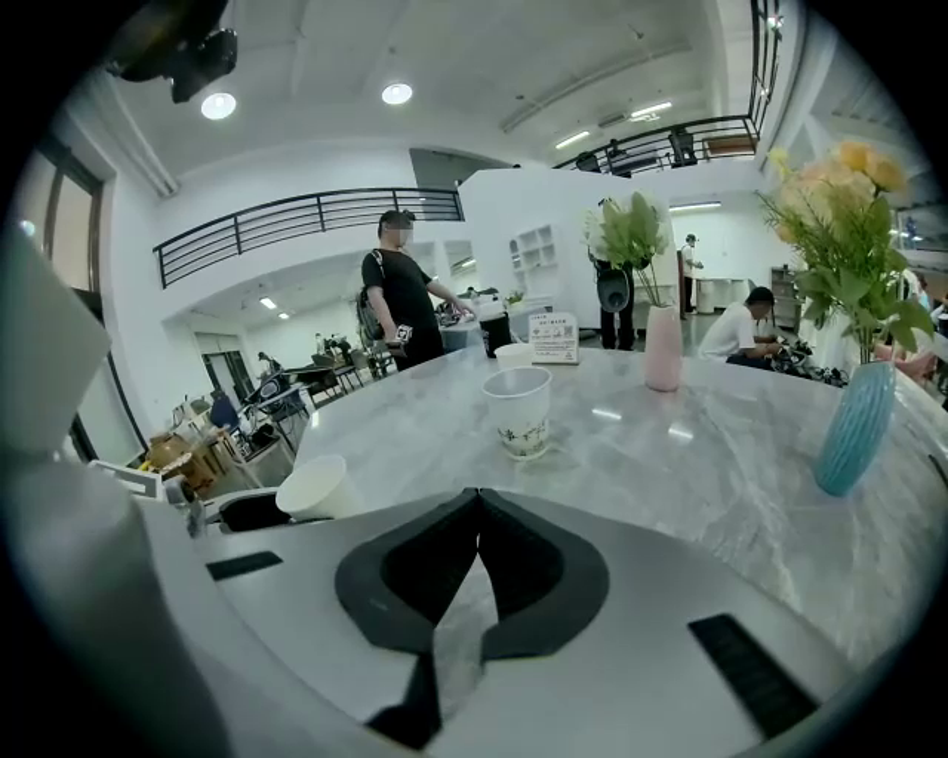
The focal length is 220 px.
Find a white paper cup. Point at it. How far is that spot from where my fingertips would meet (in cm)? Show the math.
Where the fingertips would meet: at (466, 487), depth ~ 10.7 cm
White paper cup: at (511, 356), depth ~ 38.3 cm
Ahead = object depth - fingertip depth = 38.3 - 10.7 = 27.6 cm
Right of the fingertips ~ 6.2 cm
Down from the fingertips ~ -9.8 cm
Straight-line distance = sqrt(ahead**2 + right**2 + down**2) = sqrt(27.6**2 + 6.2**2 + (-9.8)**2) = 29.9 cm
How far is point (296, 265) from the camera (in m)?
2.819
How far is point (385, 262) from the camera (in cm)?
107.3
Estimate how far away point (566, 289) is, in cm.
330.0
